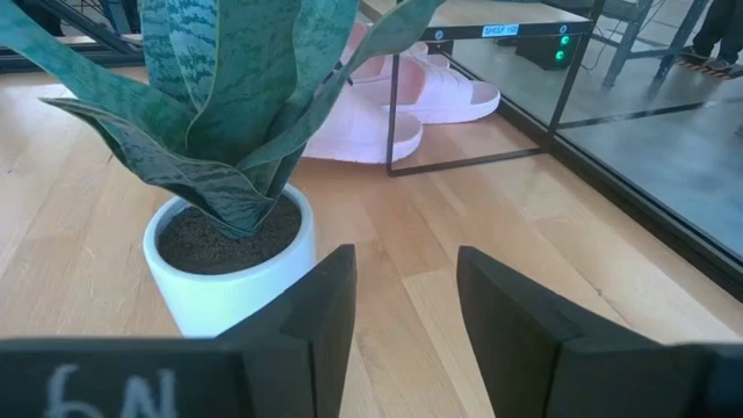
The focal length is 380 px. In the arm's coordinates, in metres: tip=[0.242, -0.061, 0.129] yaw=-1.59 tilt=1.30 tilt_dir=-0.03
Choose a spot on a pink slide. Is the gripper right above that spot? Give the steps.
Pink slide: at (350, 139)
Where the gripper would land: below the image
Gap right in the image: about -0.030 m
Gap up in the image: about 0.292 m
Image right, in the arm's axes = (cos(yaw), sin(yaw)) = (cos(-1.59), sin(-1.59)) = (-0.019, -1.000)
Image up, in the arm's axes = (-sin(yaw), cos(yaw)) = (1.000, -0.019)
Move = gap right * image right + gap up * image up = -0.030 * (-0.019, -1.000) + 0.292 * (1.000, -0.019) = (0.293, 0.024) m
New position = tip + move = (0.242, -0.061) + (0.293, 0.024) = (0.535, -0.037) m
Length of the move = sqrt(0.293^2 + 0.024^2) = 0.294 m
Lined up (within 0.02 m)? 0.294 >= 0.02, so no
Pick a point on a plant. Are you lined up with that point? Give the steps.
Plant: at (207, 131)
Where the gripper would land: below the image
Gap right in the image: about -0.078 m
Gap up in the image: about 0.067 m
Image right, in the arm's axes = (cos(yaw), sin(yaw)) = (cos(-1.59), sin(-1.59)) = (-0.019, -1.000)
Image up, in the arm's axes = (-sin(yaw), cos(yaw)) = (1.000, -0.019)
Move = gap right * image right + gap up * image up = -0.078 * (-0.019, -1.000) + 0.067 * (1.000, -0.019) = (0.068, 0.077) m
New position = tip + move = (0.242, -0.061) + (0.068, 0.077) = (0.310, 0.016) m
Length of the move = sqrt(0.068^2 + 0.077^2) = 0.103 m
Lined up (within 0.02 m)? 0.103 >= 0.02, so no
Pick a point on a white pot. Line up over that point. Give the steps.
White pot: at (213, 301)
Where the gripper would land: below the image
Gap right in the image: about -0.092 m
Gap up in the image: about 0.056 m
Image right, in the arm's axes = (cos(yaw), sin(yaw)) = (cos(-1.59), sin(-1.59)) = (-0.019, -1.000)
Image up, in the arm's axes = (-sin(yaw), cos(yaw)) = (1.000, -0.019)
Move = gap right * image right + gap up * image up = -0.092 * (-0.019, -1.000) + 0.056 * (1.000, -0.019) = (0.058, 0.091) m
New position = tip + move = (0.242, -0.061) + (0.058, 0.091) = (0.300, 0.030) m
Length of the move = sqrt(0.058^2 + 0.091^2) = 0.108 m
Lined up already (within 0.02 m)? 0.108 >= 0.02, so no
